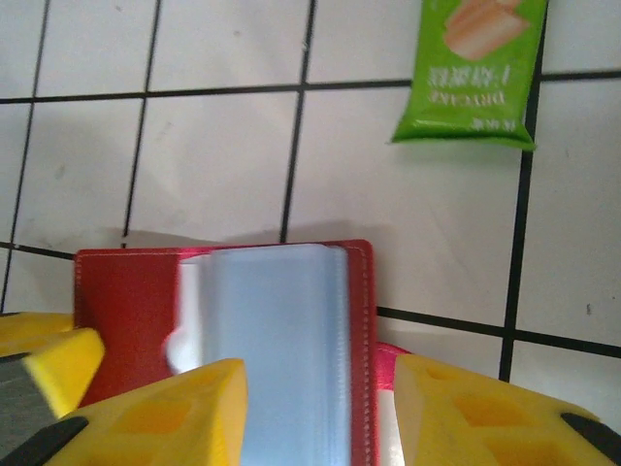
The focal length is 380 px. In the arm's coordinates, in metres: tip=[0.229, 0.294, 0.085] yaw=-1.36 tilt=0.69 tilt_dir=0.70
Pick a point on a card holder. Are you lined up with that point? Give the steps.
Card holder: pixel (277, 310)
Spot straight below the gripper: (376, 343)
Error right in the picture ≈ -0.043 m
Error up in the picture ≈ 0.013 m
Picture right, in the arm's axes = (cos(yaw), sin(yaw)) = (cos(-1.36), sin(-1.36)) = (0.209, -0.978)
Picture up, in the arm's axes = (-sin(yaw), cos(yaw)) = (0.978, 0.209)
Move = error right · picture right + error up · picture up = -0.043 · (0.209, -0.978) + 0.013 · (0.978, 0.209) = (0.004, 0.045) m
Goal = tip + move = (0.229, 0.294) + (0.004, 0.045) = (0.233, 0.339) m
Distance to move = √(0.004² + 0.045²) = 0.045 m
Lined up (within 0.02 m)? 0.045 ≥ 0.02, so no
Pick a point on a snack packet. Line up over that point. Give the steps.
Snack packet: pixel (477, 44)
Spot straight below the gripper: (376, 343)
Error right in the picture ≈ 0.045 m
Error up in the picture ≈ 0.111 m
Picture right, in the arm's axes = (cos(yaw), sin(yaw)) = (cos(-1.36), sin(-1.36)) = (0.209, -0.978)
Picture up, in the arm's axes = (-sin(yaw), cos(yaw)) = (0.978, 0.209)
Move = error right · picture right + error up · picture up = 0.045 · (0.209, -0.978) + 0.111 · (0.978, 0.209) = (0.118, -0.021) m
Goal = tip + move = (0.229, 0.294) + (0.118, -0.021) = (0.347, 0.273) m
Distance to move = √(0.118² + (-0.021)²) = 0.120 m
Lined up already (within 0.02 m)? 0.120 ≥ 0.02, so no
